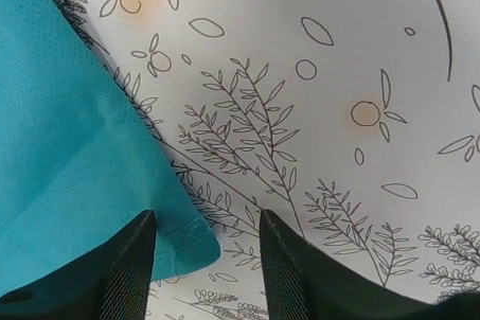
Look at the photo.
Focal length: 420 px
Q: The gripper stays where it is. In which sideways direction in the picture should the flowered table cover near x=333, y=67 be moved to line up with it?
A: Left
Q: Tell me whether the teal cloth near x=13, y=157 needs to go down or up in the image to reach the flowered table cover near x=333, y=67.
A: Up
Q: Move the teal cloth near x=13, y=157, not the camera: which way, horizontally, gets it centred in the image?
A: Right
